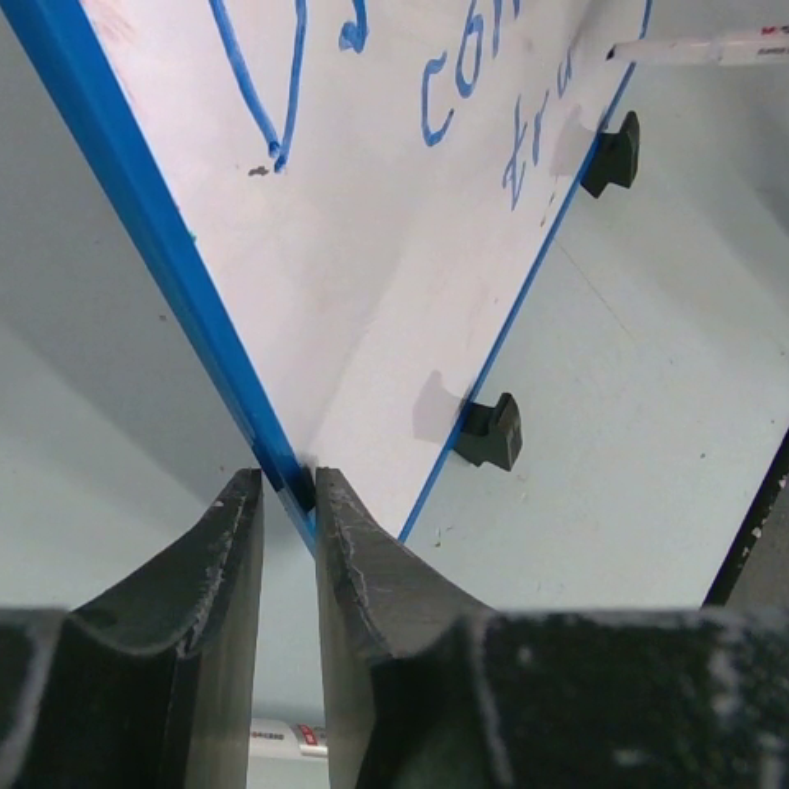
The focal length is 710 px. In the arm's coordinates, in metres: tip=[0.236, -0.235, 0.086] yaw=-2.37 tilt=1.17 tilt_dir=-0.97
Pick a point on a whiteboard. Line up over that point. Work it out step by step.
Whiteboard: pixel (339, 147)
Spot straight below the gripper: (286, 486)
Error right in the picture ≈ -0.005 m, ignoring height (the point only appears right of the landing spot because of the viewpoint)
Error up in the picture ≈ 0.054 m
Picture right, in the arm's axes = (cos(yaw), sin(yaw)) = (cos(-2.37), sin(-2.37)) = (-0.717, -0.697)
Picture up, in the arm's axes = (-sin(yaw), cos(yaw)) = (0.697, -0.717)
Move = error right × picture right + error up × picture up = -0.005 × (-0.717, -0.697) + 0.054 × (0.697, -0.717) = (0.041, -0.035) m
Target = tip + move = (0.236, -0.235) + (0.041, -0.035) = (0.277, -0.270) m
Distance to move = √(0.041² + (-0.035)²) = 0.054 m
Lined up before the move (within 0.02 m)? 0.054 ≥ 0.02, so no
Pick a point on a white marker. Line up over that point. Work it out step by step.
White marker: pixel (779, 41)
Spot straight below the gripper: (286, 486)
Error right in the picture ≈ 0.141 m
Error up in the picture ≈ 0.129 m
Picture right, in the arm's axes = (cos(yaw), sin(yaw)) = (cos(-2.37), sin(-2.37)) = (-0.717, -0.697)
Picture up, in the arm's axes = (-sin(yaw), cos(yaw)) = (0.697, -0.717)
Move = error right × picture right + error up × picture up = 0.141 × (-0.717, -0.697) + 0.129 × (0.697, -0.717) = (-0.011, -0.191) m
Target = tip + move = (0.236, -0.235) + (-0.011, -0.191) = (0.225, -0.426) m
Distance to move = √((-0.011)² + (-0.191)²) = 0.191 m
Lined up before the move (within 0.02 m)? 0.191 ≥ 0.02, so no
